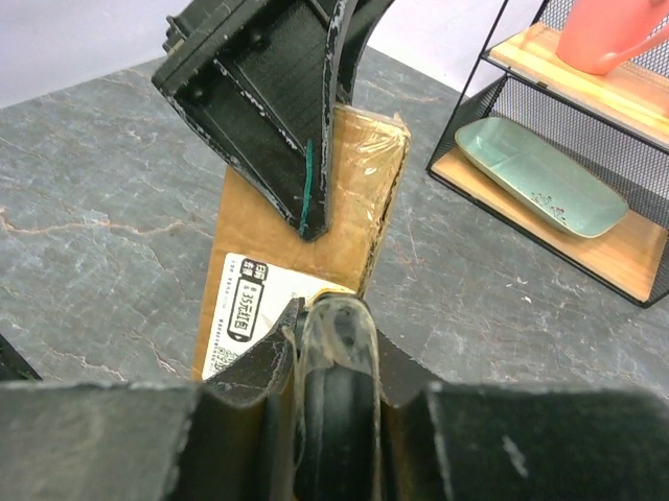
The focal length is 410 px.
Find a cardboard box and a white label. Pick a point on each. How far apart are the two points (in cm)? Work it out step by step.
Cardboard box: pixel (372, 141), depth ≈ 16.4 cm
White label: pixel (256, 289), depth ≈ 19.2 cm
Offset in the image plane ≈ 8.1 cm
Depth offset = 19.2 − 16.4 = 2.8 cm
Distance = √(offset in the image plane² + depth offset²) = √(8.1² + 2.8²) = 8.6 cm
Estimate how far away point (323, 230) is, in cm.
17.5
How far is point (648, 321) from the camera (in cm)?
44.3
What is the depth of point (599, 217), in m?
0.49
